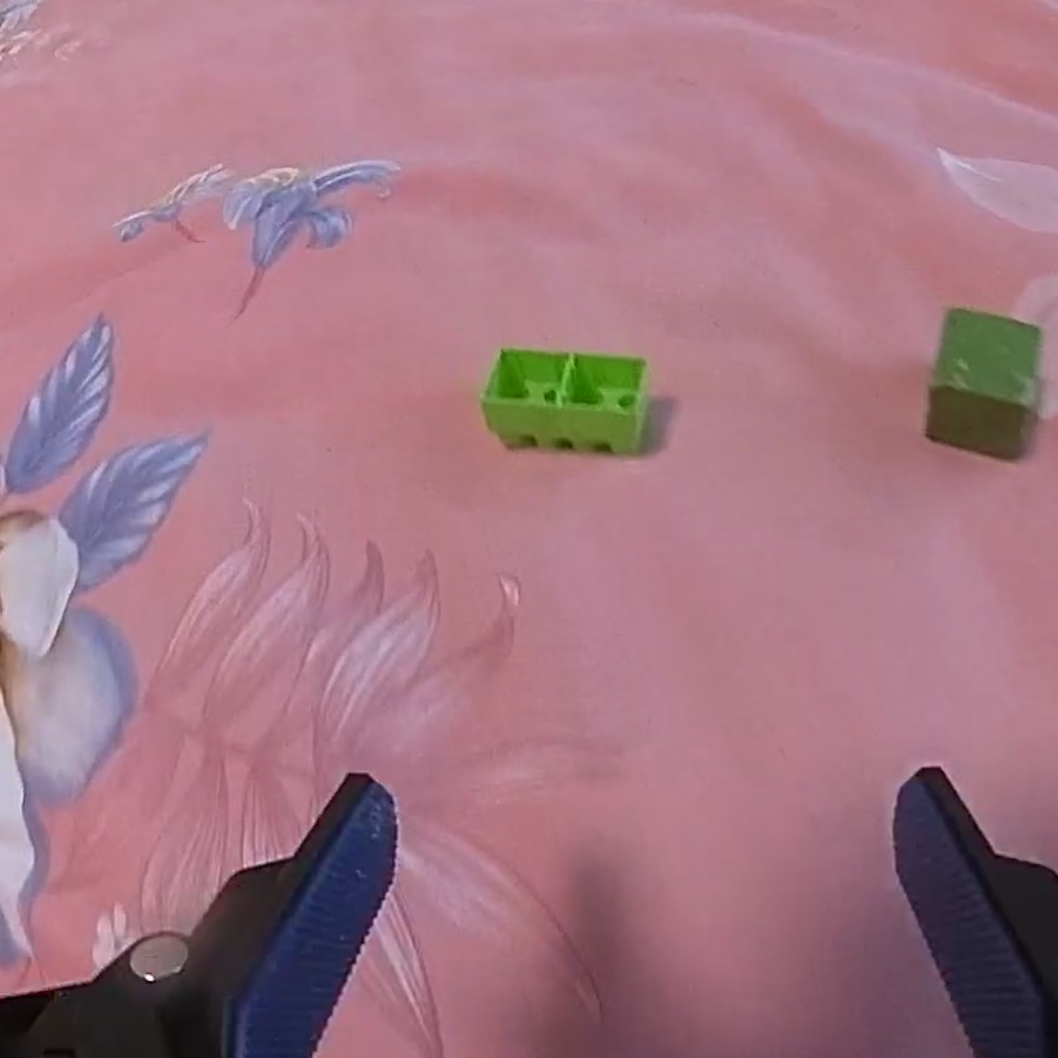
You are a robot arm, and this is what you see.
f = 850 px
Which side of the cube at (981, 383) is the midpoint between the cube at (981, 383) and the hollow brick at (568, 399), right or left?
left
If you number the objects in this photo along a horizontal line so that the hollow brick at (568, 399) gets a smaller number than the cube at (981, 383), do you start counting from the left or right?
left
